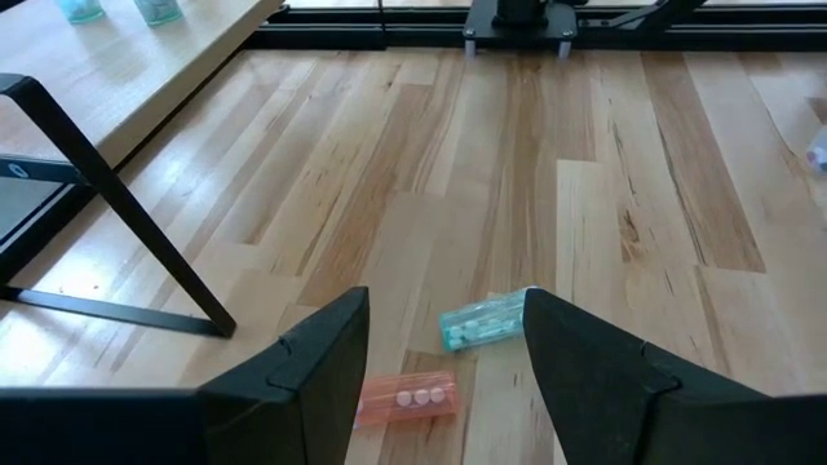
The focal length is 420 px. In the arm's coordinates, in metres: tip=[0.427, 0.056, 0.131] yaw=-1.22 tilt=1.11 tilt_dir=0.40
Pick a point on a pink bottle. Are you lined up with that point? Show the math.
Pink bottle: pixel (403, 397)
Spot straight below the gripper: (464, 463)
Gap right in the image ≈ -0.031 m
Gap up in the image ≈ 0.032 m
Image right, in the arm's axes = (cos(yaw), sin(yaw)) = (cos(-1.22), sin(-1.22)) = (0.344, -0.939)
Image up, in the arm's axes = (-sin(yaw), cos(yaw)) = (0.939, 0.344)
Move = gap right × image right + gap up × image up = -0.031 × (0.344, -0.939) + 0.032 × (0.939, 0.344) = (0.019, 0.040) m
New position = tip + move = (0.427, 0.056) + (0.019, 0.040) = (0.446, 0.096) m
Distance to move = √(0.019² + 0.040²) = 0.044 m
Lined up (within 0.02 m)? 0.044 ≥ 0.02, so no
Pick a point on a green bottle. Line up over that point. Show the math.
Green bottle: pixel (489, 322)
Spot straight below the gripper: (464, 463)
Gap right in the image ≈ 0.020 m
Gap up in the image ≈ 0.070 m
Image right, in the arm's axes = (cos(yaw), sin(yaw)) = (cos(-1.22), sin(-1.22)) = (0.344, -0.939)
Image up, in the arm's axes = (-sin(yaw), cos(yaw)) = (0.939, 0.344)
Move = gap right × image right + gap up × image up = 0.020 × (0.344, -0.939) + 0.070 × (0.939, 0.344) = (0.073, 0.005) m
New position = tip + move = (0.427, 0.056) + (0.073, 0.005) = (0.500, 0.061) m
Distance to move = √(0.073² + 0.005²) = 0.073 m
Lined up before the move (within 0.02 m)? 0.073 ≥ 0.02, so no
